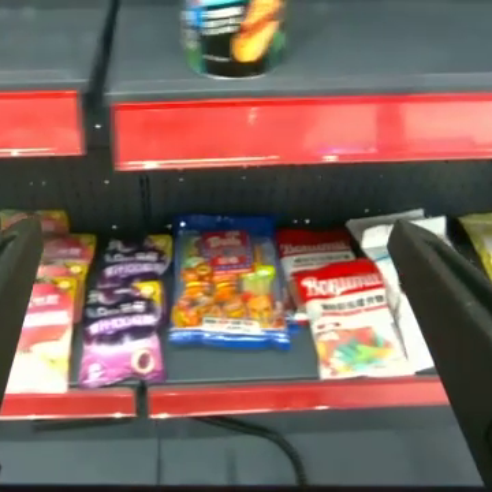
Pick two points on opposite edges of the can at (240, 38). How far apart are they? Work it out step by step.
Actual span ≈ 6.1 cm
Opposite edges: (183, 38), (284, 38)
Apparent span = 284 − 183 = 101 px
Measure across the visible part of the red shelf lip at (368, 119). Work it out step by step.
Actual span ≈ 3.9 cm
Opposite edges: (367, 95), (370, 161)
Apparent span = √((370 − 367)² + (161 − 95)²) = 66 px
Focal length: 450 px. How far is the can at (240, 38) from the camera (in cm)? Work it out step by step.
Depth = focal length × actual span ÷ apparent span = 450 × 6.1 ÷ 101 = 27.2 cm
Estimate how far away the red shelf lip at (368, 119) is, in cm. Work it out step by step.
Depth = focal length × actual span ÷ apparent span = 450 × 3.9 ÷ 66 = 26.6 cm
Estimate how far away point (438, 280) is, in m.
0.101
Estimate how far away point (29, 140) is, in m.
0.285
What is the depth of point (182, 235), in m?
0.708
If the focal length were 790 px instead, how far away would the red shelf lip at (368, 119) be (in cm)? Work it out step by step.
Depth = focal length × actual span ÷ apparent span = 790 × 3.9 ÷ 66 = 46.7 cm
